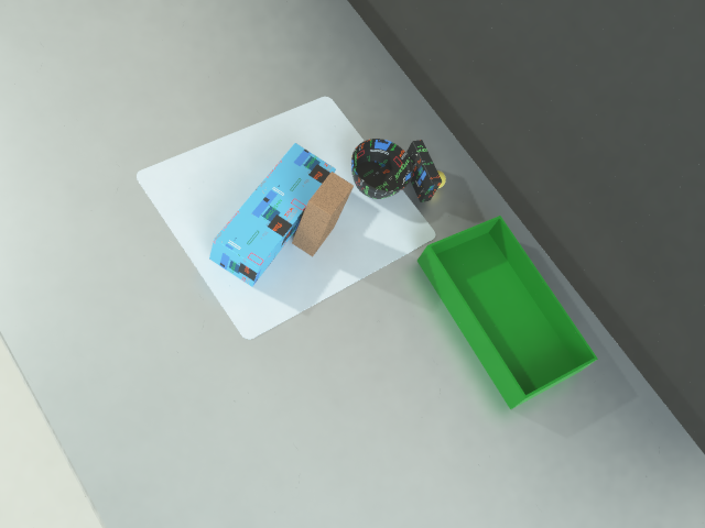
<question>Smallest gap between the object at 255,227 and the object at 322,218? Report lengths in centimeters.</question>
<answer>0.6 cm</answer>
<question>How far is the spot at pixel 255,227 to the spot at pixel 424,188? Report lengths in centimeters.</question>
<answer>28.7 cm</answer>
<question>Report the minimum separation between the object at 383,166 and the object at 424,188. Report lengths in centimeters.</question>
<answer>1.0 cm</answer>
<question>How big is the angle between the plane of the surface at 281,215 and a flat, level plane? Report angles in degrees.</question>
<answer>0 degrees</answer>
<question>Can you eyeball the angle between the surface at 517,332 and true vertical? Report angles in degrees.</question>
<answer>90 degrees</answer>
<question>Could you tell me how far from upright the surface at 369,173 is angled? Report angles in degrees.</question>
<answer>90 degrees</answer>
